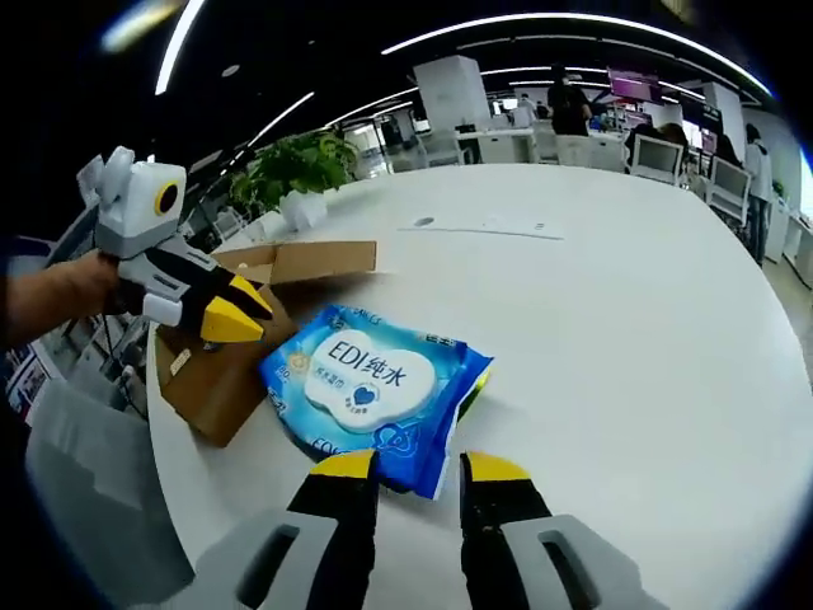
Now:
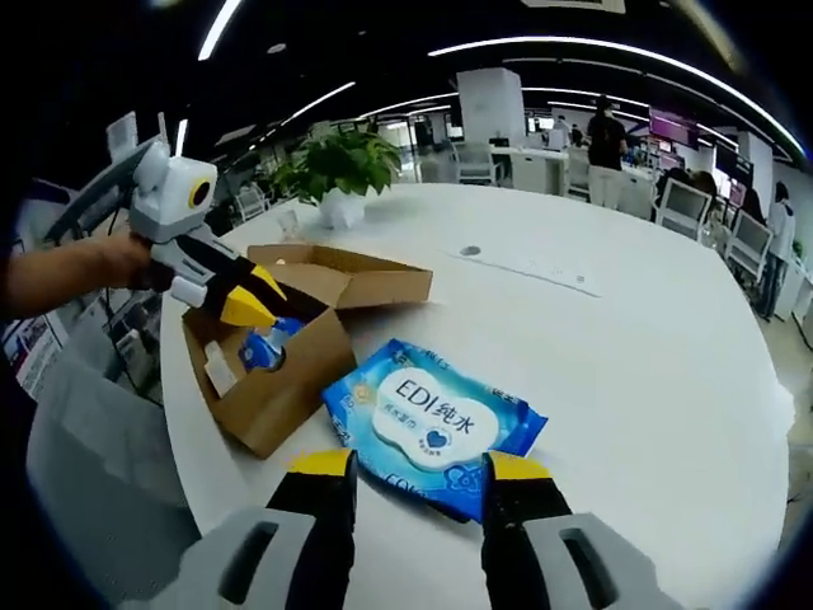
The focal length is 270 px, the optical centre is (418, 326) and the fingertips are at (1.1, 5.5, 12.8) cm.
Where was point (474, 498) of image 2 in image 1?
[404, 459]
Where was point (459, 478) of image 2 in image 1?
[391, 438]
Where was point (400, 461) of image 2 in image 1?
[330, 425]
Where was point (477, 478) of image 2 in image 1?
[410, 436]
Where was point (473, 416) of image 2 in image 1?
[405, 366]
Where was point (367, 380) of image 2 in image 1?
[303, 349]
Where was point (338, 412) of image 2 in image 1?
[273, 383]
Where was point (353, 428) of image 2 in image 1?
[288, 398]
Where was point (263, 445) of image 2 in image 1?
[218, 430]
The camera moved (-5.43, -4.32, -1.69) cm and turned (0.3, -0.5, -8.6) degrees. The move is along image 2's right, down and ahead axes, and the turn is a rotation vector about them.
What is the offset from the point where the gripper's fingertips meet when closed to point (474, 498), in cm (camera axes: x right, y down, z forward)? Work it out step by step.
Match in image 1: (404, 459)
Lens distortion: too large to triangulate
Estimated depth ≈ 14.9 cm
Right of the camera ≈ 3.7 cm
Down from the camera ≈ 11.4 cm
From the fingertips = (right, down, depth) - fingertips = (3.7, 11.4, 14.9) - (1.1, 5.5, 12.8) = (2.6, 5.9, 2.1) cm
If I closed now, would that point be between the fingertips? no
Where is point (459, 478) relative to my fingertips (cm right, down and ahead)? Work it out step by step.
Match in image 1: (391, 438)
Lens distortion: too large to triangulate
Estimated depth ≈ 16.3 cm
Right of the camera ≈ 2.8 cm
Down from the camera ≈ 10.4 cm
From the fingertips = (right, down, depth) - fingertips = (2.8, 10.4, 16.3) - (1.1, 5.5, 12.8) = (1.7, 4.9, 3.5) cm
If I closed now, would that point be between the fingertips? no
